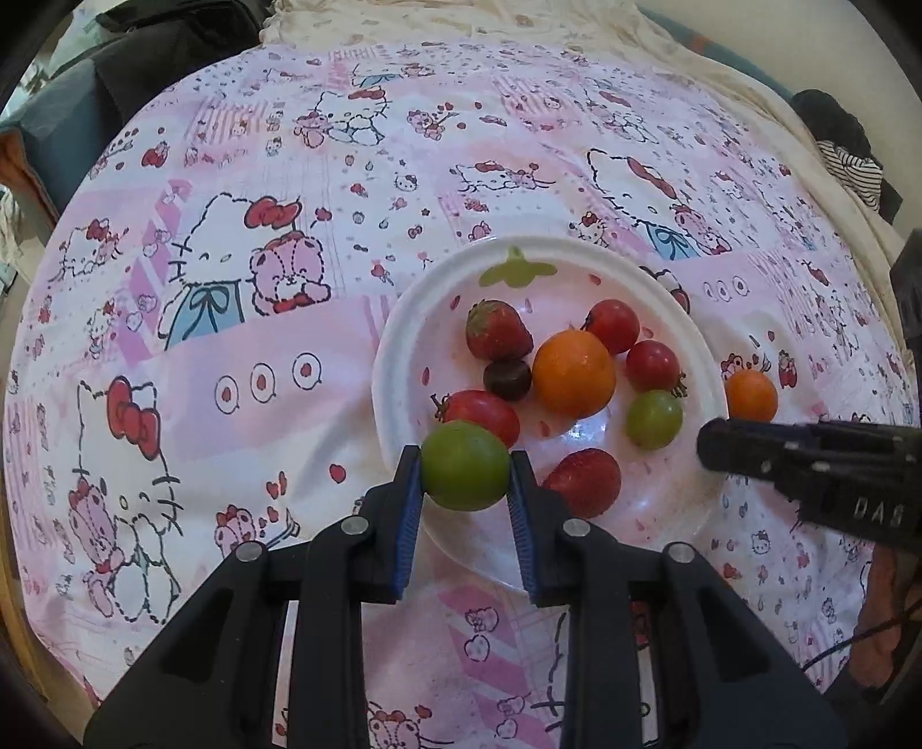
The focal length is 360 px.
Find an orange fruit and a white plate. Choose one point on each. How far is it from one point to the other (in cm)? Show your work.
Orange fruit: pixel (574, 367), depth ≈ 15.4 cm
White plate: pixel (667, 498), depth ≈ 16.1 cm
Difference in the image plane ≈ 9.3 cm
Depth difference = 16.1 − 15.4 = 0.7 cm
Straight-line distance = √(difference in the image plane² + depth difference²) = √(9.3² + 0.7²) = 9.3 cm
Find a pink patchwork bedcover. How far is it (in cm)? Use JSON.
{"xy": [222, 274], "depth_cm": 16.2}
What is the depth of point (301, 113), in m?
0.255
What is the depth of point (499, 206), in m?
0.218
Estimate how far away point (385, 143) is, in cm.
25.0
